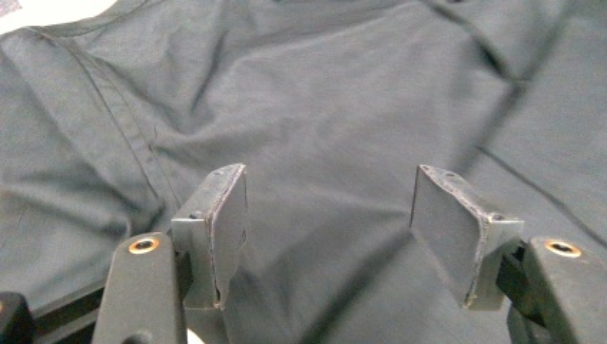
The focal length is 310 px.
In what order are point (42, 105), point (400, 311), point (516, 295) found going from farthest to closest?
point (42, 105) → point (400, 311) → point (516, 295)

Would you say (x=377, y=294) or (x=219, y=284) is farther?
(x=377, y=294)

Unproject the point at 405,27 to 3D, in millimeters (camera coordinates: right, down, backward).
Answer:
(77, -109, -234)

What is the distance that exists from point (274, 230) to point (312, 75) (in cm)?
11.0

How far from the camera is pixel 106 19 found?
240 millimetres

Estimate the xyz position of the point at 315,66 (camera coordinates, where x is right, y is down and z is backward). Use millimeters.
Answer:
(8, -72, -212)

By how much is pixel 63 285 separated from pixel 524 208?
0.741 feet

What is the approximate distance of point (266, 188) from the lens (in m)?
0.166

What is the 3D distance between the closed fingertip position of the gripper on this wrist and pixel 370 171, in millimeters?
64

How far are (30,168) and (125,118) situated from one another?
0.056 metres

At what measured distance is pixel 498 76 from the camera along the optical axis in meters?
0.207

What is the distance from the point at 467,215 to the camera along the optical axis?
75mm

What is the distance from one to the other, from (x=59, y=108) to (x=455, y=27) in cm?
28.1

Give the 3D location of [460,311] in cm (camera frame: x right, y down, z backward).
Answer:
(6.9, 6.1, -13.5)

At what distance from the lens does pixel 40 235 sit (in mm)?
153

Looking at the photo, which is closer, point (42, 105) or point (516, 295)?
point (516, 295)

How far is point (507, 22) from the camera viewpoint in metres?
0.238

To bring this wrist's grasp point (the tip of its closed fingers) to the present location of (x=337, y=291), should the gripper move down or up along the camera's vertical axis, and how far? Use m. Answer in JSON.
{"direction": "down", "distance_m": 0.046}

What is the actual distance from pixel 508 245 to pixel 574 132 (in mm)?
166

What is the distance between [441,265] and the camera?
87 mm

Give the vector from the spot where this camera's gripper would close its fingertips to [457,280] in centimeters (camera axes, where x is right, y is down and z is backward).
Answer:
(3.0, 2.0, 3.4)

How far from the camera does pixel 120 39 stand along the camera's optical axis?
228mm

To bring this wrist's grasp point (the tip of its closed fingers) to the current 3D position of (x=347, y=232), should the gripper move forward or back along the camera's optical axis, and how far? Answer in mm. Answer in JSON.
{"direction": "forward", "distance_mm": 40}

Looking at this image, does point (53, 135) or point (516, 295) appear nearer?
point (516, 295)

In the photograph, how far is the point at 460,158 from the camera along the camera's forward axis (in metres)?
0.174

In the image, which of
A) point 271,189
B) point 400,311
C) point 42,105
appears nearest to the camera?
point 400,311

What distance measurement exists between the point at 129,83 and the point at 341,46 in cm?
14.7
